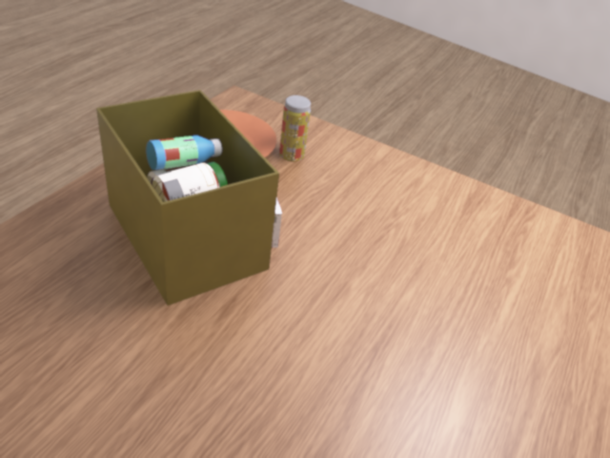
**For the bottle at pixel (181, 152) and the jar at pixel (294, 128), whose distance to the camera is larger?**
the jar

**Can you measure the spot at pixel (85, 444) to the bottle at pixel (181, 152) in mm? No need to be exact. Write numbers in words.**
four hundred eighty millimetres

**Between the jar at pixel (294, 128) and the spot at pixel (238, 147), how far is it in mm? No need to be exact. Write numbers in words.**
two hundred ninety millimetres

